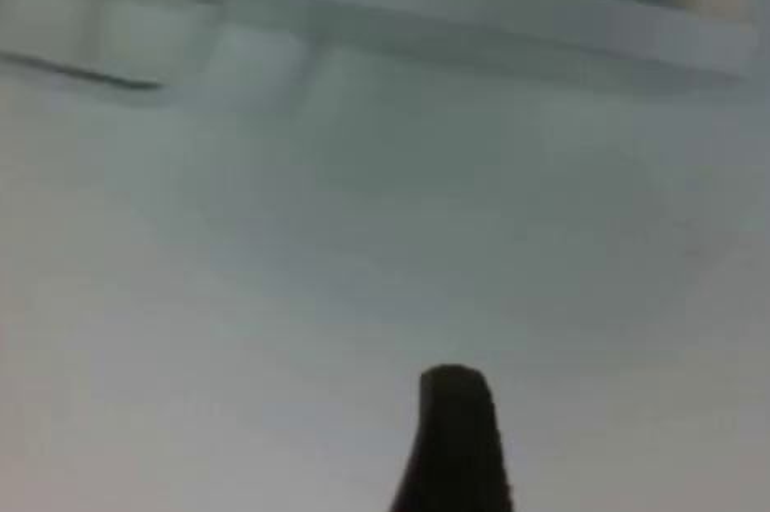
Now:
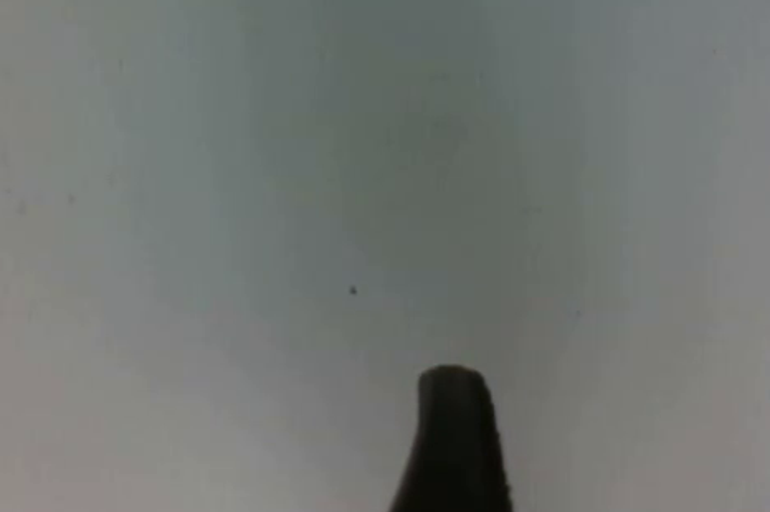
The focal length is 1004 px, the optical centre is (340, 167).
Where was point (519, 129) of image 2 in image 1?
out of view
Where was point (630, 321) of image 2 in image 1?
out of view
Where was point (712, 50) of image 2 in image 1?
out of view
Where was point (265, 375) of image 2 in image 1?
out of view
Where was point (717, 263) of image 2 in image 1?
out of view
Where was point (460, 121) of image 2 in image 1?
out of view
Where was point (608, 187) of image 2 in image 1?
out of view
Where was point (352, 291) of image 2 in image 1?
out of view
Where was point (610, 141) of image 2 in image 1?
out of view
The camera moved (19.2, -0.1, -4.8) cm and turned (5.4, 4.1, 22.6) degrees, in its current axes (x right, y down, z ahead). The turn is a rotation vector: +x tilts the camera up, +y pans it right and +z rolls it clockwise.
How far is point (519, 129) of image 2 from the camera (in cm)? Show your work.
Match in image 1: out of view, so can't triangulate
Depth ≈ 35.6 cm
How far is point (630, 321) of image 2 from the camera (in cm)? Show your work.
Match in image 1: out of view, so can't triangulate
Depth ≈ 34.4 cm
